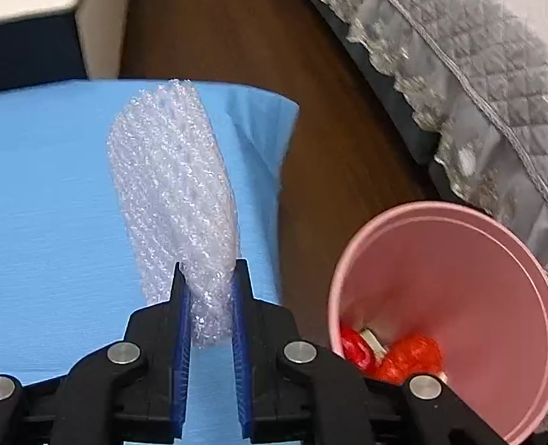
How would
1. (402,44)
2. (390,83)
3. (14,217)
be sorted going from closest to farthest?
1. (14,217)
2. (402,44)
3. (390,83)

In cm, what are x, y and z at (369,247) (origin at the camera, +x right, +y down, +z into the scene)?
(8.8, 2.4, 37.0)

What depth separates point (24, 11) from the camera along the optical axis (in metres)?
0.290

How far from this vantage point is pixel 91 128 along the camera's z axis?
33.9 centimetres

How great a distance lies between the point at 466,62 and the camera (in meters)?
0.524

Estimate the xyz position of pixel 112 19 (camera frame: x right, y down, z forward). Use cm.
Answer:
(-24.6, -31.6, 54.1)

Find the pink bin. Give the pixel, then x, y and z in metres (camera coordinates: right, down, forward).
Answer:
(442,273), at (0.197, 0.062, 0.444)

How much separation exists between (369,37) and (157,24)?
64.3 centimetres

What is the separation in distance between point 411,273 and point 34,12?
48.4cm

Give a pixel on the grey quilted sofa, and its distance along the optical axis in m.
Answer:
(507,40), 0.437 m

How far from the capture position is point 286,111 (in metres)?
0.505

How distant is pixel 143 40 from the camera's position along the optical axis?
99.4 cm

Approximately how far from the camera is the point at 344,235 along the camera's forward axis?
2.309 ft

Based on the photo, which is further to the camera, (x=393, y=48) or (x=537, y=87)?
(x=393, y=48)

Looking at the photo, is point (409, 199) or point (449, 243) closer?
point (449, 243)

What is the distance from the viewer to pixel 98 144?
33.0cm

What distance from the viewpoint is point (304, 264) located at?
0.663m

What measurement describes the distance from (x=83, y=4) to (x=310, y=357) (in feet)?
1.289

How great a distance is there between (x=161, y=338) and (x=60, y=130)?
0.319 m
